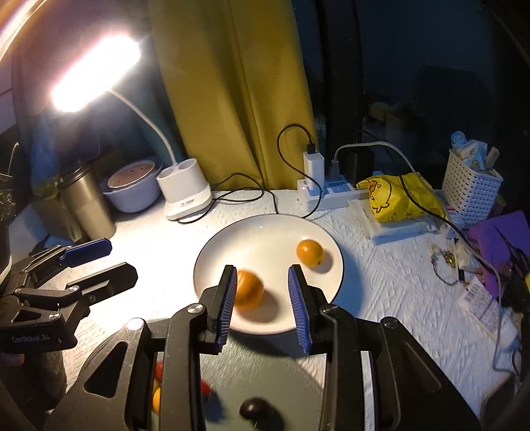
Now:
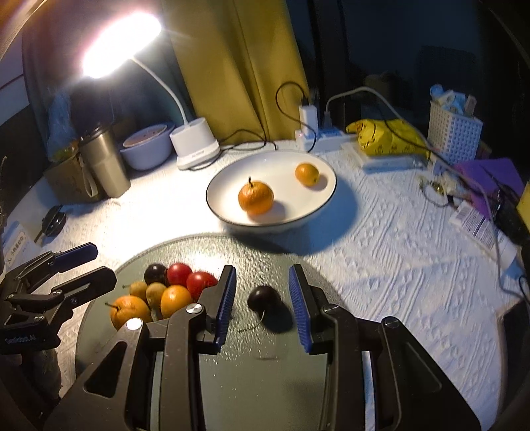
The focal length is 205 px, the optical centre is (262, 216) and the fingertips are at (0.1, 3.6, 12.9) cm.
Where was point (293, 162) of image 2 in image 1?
[294, 231]
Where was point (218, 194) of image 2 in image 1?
[207, 269]
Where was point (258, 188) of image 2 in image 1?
[251, 282]
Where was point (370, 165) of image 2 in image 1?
[381, 234]
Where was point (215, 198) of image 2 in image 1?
[204, 275]
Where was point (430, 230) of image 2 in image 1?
[436, 318]
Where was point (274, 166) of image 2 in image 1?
[272, 234]
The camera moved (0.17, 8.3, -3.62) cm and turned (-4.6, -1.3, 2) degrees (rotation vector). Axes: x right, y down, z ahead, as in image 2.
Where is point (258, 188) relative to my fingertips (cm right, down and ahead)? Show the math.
Same point in image 1: (251, 282)
Lens distortion: small
Corrected for the turn = (251, 282) rotated by (4.6, 1.3, -2) degrees = (258, 264)
Disparity in y = 264 − 188 = 76 px
Pixels from centre = 264 − 216 = 48 px
Depth = (focal length × move down − pixels from centre × move ahead) / disparity = (205 × 8.3 − 48 × (-3.62)) / 76 = (1701.5 − (-173.76)) / 76 = 1875.26 / 76 = 24.7 cm
Right of the camera = (x − centre x) × depth / focal length = (258 − 262) × 24.7 / 205 = -0.5 cm
Down from the camera = (y − centre y) × depth / focal length = (188 − 216) × 24.7 / 205 = -3.4 cm
Offset = (right, down, depth) − fingertips = (-0.5, -3.4, 24.7) − (0.1, 3.6, 12.9) = (-0.6, -7.0, 11.8) cm
Between the fingers? no
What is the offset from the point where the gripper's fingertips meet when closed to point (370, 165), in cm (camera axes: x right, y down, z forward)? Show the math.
Same point in image 1: (381, 234)
Lens distortion: too large to triangulate
Estimated depth ≈ 29.0 cm
Right of the camera ≈ 17.4 cm
Down from the camera ≈ -8.3 cm
Offset = (right, down, depth) − fingertips = (17.4, -8.3, 29.0) − (0.1, 3.6, 12.9) = (17.3, -11.9, 16.1) cm
Between the fingers? no
